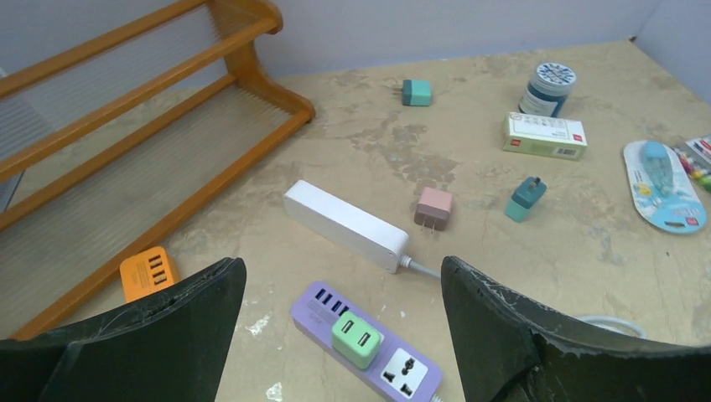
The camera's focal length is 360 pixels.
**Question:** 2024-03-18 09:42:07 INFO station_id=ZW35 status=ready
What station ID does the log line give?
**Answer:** The station ID in the log line is ZW35.

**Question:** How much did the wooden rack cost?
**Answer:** The photo can't tell me what the wooden rack cost.

**Question:** Quick one: depth of the small white box @ (546, 136) in cm? Digits only.
**Answer:** 51.7

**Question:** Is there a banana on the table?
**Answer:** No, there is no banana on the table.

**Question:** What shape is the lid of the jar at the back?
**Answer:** Round

